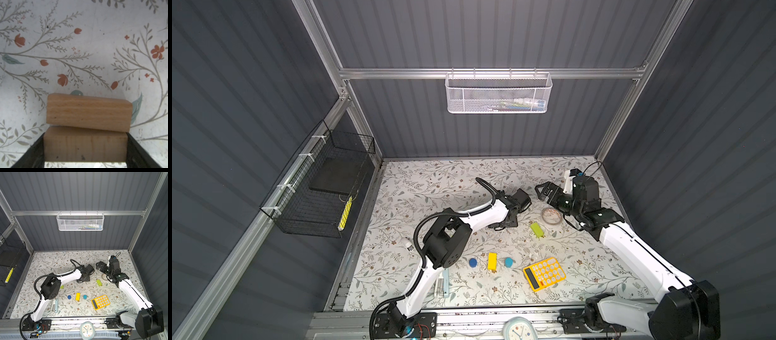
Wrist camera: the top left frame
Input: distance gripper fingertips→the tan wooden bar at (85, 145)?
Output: Approx. 0.9 centimeters
